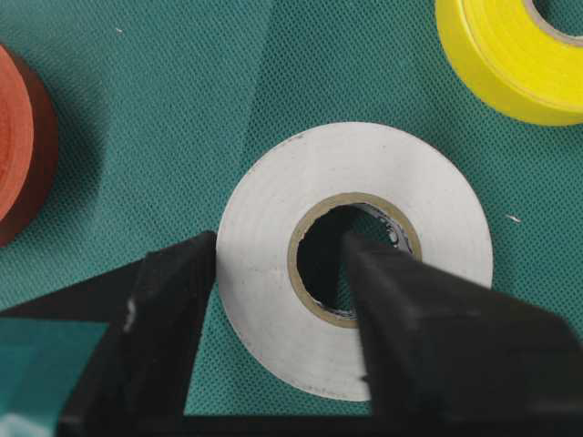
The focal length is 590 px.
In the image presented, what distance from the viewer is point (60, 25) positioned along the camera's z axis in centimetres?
17.8

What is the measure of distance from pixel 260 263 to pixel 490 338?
0.275 feet

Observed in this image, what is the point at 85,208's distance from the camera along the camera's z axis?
0.578 ft

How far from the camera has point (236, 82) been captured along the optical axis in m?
0.180

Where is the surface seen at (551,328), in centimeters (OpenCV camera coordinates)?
(3.8, 1.5, 8.5)

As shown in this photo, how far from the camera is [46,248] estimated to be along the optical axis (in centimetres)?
17.5

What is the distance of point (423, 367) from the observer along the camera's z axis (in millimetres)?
88

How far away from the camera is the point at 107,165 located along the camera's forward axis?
177 mm

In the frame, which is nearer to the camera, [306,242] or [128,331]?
[128,331]

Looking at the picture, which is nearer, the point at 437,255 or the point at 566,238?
the point at 437,255

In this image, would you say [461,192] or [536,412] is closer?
[536,412]

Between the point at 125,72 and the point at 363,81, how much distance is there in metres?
0.072

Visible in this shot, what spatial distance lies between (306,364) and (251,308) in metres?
0.021

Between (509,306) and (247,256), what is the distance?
7.9 centimetres

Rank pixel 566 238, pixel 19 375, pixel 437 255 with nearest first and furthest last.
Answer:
1. pixel 19 375
2. pixel 437 255
3. pixel 566 238

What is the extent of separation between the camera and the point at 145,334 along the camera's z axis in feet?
0.311

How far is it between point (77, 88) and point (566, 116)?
14.4cm

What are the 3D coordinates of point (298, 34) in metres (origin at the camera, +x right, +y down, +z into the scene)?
(0.003, -0.059, 0.181)

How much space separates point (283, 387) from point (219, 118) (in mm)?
83

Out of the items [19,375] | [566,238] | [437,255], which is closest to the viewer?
[19,375]

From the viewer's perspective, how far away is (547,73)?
16.4 centimetres

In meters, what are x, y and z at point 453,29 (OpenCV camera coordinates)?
(0.048, -0.058, 0.172)

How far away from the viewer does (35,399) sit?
77 millimetres
